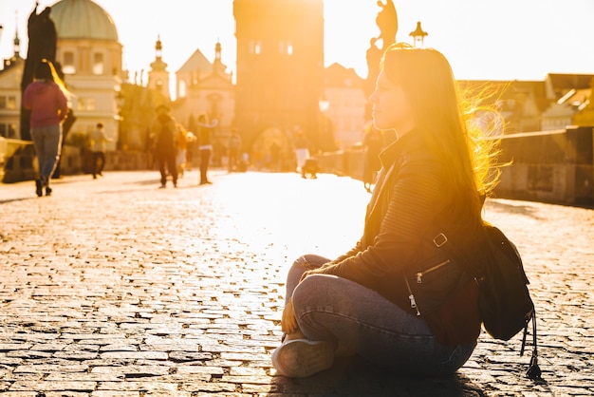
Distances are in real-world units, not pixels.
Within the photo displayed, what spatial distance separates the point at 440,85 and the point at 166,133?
16.4 m

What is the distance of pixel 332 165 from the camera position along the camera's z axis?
42312 millimetres

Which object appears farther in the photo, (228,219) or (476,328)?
(228,219)

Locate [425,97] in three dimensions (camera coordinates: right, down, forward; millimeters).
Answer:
(477, -375, 2988)

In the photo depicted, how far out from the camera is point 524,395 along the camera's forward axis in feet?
10.0

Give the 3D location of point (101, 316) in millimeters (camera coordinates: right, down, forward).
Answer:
(-1058, 638, 4344)

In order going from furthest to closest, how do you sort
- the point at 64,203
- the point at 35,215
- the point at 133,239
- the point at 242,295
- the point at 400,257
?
the point at 64,203
the point at 35,215
the point at 133,239
the point at 242,295
the point at 400,257

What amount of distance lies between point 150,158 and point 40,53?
30.1 m

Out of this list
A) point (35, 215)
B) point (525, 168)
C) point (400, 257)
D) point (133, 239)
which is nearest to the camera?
point (400, 257)

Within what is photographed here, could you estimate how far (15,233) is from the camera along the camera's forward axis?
8.43m

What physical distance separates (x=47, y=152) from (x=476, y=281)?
475 inches

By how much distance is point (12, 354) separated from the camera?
11.5ft

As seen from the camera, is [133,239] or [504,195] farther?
[504,195]

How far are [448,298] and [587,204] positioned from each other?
42.1ft

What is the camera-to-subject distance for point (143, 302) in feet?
15.7

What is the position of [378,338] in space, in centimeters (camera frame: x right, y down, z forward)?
(31, 53, 306)

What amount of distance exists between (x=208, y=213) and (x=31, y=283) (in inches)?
254

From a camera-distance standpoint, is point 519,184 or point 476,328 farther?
point 519,184

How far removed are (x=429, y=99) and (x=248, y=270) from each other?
11.2ft

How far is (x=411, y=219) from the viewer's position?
9.42 feet

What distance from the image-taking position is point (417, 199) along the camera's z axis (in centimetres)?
287

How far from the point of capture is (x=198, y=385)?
3.11 metres

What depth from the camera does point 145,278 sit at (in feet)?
18.6
